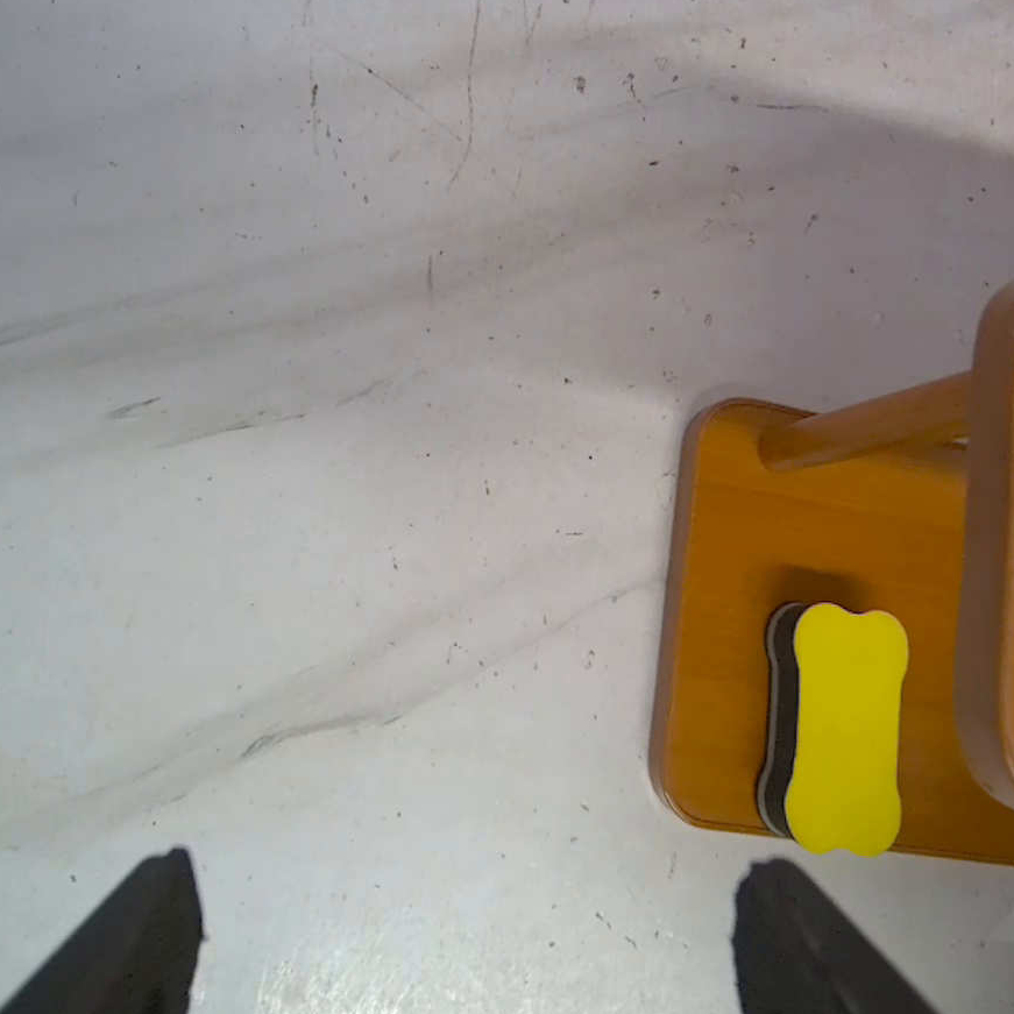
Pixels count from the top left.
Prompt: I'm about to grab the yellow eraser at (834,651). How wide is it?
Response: ~4.1 centimetres

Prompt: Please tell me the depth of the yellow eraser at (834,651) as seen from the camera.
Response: ~25.1 centimetres

